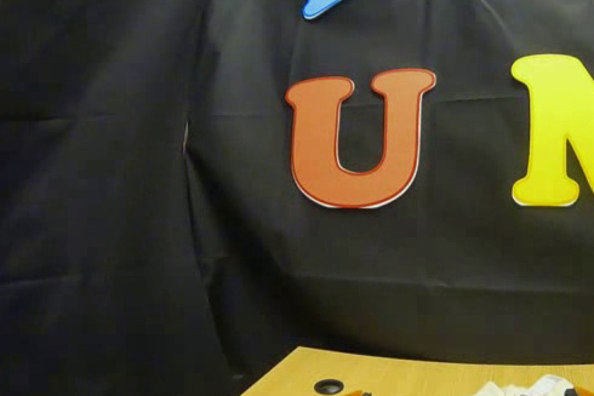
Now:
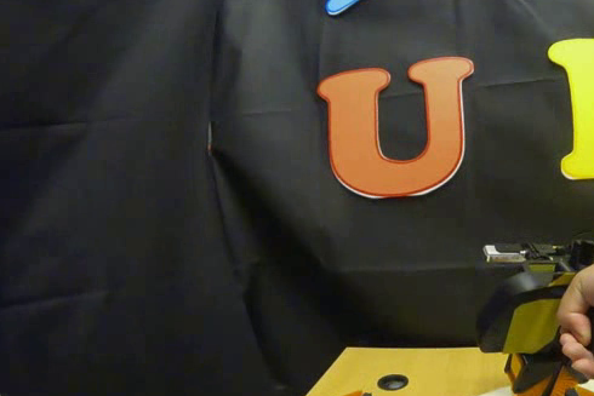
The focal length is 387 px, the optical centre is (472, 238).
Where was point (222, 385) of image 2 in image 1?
[183, 370]
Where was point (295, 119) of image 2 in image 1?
[263, 123]
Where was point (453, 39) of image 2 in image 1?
[420, 49]
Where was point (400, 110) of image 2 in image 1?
[360, 121]
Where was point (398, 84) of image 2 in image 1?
[360, 94]
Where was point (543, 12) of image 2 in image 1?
[513, 24]
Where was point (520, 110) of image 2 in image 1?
[479, 128]
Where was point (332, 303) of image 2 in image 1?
[286, 303]
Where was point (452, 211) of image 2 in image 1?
[404, 226]
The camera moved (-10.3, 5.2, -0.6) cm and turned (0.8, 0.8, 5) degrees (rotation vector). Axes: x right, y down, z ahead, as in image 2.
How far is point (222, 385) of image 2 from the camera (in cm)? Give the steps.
Same point in image 1: (183, 370)
Lens distortion: too large to triangulate
Estimated depth: about 65.6 cm
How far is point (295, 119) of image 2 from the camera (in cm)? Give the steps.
Same point in image 1: (263, 123)
Lens distortion: too large to triangulate
Estimated depth: about 68.0 cm
